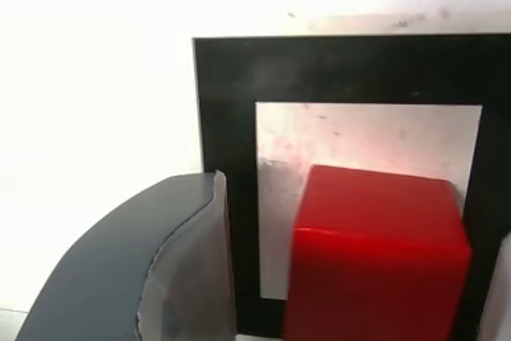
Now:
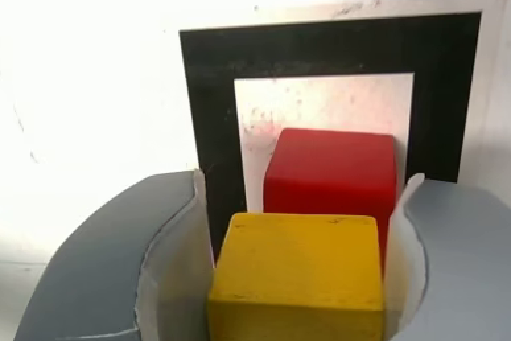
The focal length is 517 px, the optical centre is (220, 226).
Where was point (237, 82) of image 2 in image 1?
[259, 105]
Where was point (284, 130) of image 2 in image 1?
[314, 167]
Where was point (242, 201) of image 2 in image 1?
[256, 253]
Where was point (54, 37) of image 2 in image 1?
[41, 39]
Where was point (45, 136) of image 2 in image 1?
[22, 158]
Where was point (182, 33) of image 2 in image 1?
[197, 41]
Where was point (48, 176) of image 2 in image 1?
[22, 206]
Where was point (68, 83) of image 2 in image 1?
[53, 96]
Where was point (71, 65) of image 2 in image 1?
[59, 74]
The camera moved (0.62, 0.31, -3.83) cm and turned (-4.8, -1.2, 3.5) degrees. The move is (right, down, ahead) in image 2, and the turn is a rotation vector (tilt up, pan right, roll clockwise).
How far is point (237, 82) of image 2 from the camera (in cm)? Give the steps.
In image 1: (259, 105)
Lens distortion: small
Corrected for the turn = (259, 105) rotated by (4.8, 1.2, -3.5) degrees = (262, 55)
Disparity in y = 55 - 82 = -27 px
Pixels from centre = 55 - 226 = -171 px
Depth = (focal length × move down - pixels from centre × move ahead) / disparity = (517 × 0.31 - (-171) × (-3.83)) / (-27) = (160.27 - 654.93) / (-27) = -494.66 / (-27) = 18.3 cm
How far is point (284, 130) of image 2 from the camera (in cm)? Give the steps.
In image 1: (314, 167)
Lens distortion: small
Corrected for the turn = (314, 167) rotated by (4.8, 1.2, -3.5) degrees = (321, 116)
Disparity in x = 321 - 284 = 37 px
Pixels from centre = 321 - 220 = 101 px
Depth = (focal length × move right - pixels from centre × move ahead) / disparity = (517 × 0.62 - 101 × (-3.83)) / 37 = (320.54 - (-386.83)) / 37 = 707.37 / 37 = 19.1 cm
